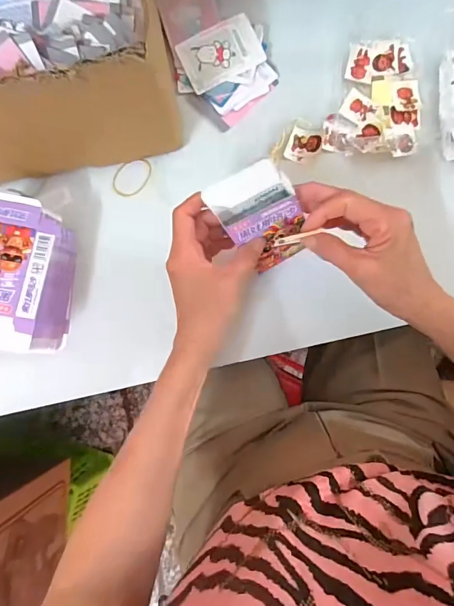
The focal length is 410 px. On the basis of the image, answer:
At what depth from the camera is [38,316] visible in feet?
1.31

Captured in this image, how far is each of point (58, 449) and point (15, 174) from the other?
83.1 centimetres

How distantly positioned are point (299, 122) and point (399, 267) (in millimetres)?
231

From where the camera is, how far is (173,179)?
18.19 inches

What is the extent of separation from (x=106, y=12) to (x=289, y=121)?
0.713 feet

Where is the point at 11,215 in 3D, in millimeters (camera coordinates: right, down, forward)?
(-214, -87, 403)

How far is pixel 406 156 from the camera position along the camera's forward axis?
0.44 m

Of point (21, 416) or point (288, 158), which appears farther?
point (21, 416)

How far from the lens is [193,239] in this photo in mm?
352

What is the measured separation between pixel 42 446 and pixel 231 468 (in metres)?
0.77

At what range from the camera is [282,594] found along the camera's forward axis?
0.24 meters

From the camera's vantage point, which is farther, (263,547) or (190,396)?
(190,396)

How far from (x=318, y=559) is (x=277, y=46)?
505mm

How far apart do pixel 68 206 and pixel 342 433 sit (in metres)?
0.39

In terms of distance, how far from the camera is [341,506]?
315 mm

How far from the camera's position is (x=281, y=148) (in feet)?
1.49

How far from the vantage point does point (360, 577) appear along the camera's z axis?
25.9cm

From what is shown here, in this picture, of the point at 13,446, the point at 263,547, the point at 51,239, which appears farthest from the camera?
the point at 13,446

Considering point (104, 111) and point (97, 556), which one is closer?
point (97, 556)

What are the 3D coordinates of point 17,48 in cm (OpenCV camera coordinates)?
(-19.3, -23.4, 37.4)

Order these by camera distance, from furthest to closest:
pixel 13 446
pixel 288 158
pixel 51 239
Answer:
pixel 13 446 → pixel 288 158 → pixel 51 239

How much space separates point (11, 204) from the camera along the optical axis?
15.92 inches

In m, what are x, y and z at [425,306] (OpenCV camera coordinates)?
(0.156, 0.003, 0.320)
